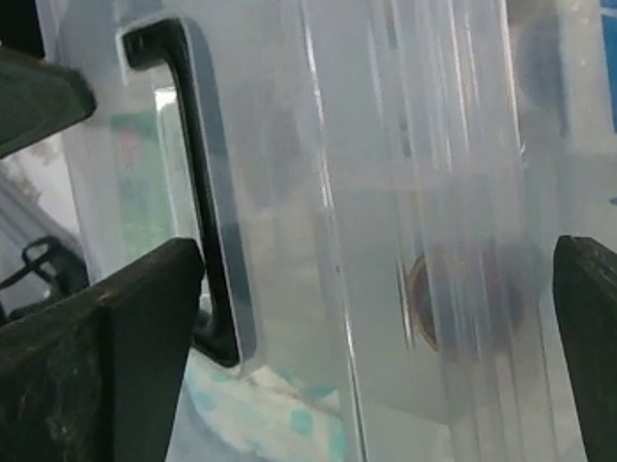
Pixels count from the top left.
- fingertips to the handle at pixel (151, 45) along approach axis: 0.047 m.
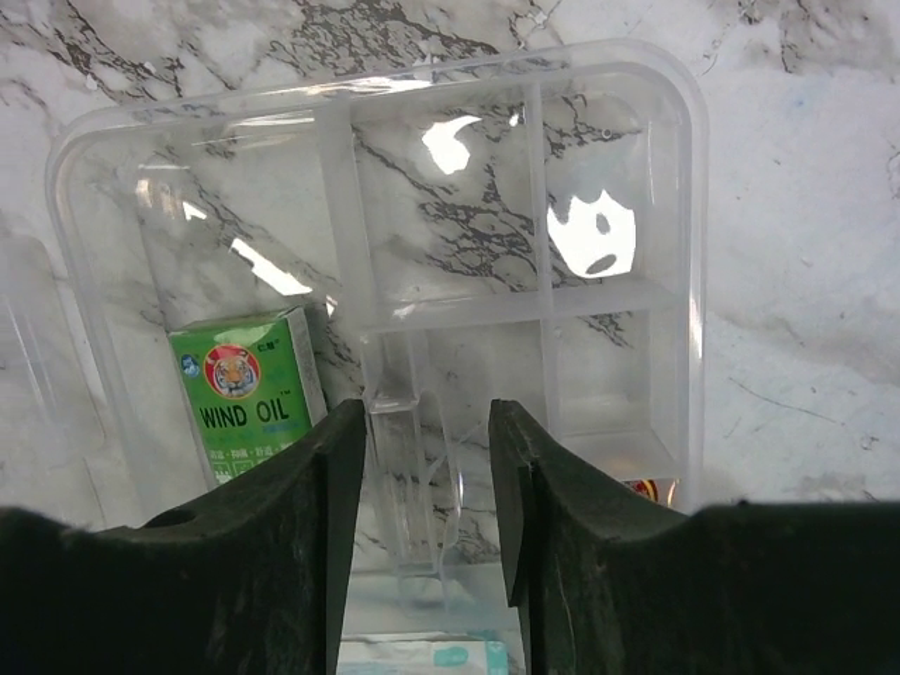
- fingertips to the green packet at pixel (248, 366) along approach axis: 0.006 m.
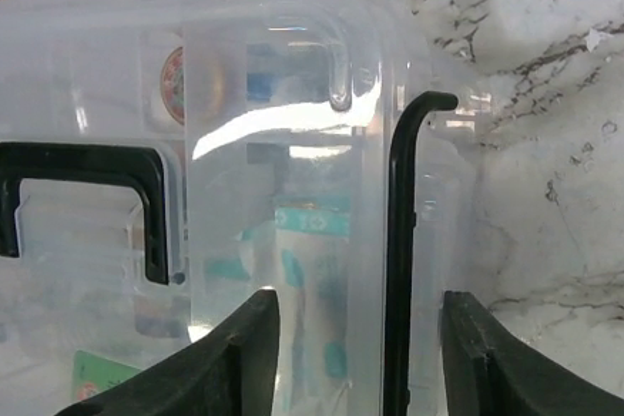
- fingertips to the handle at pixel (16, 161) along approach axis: 0.053 m.
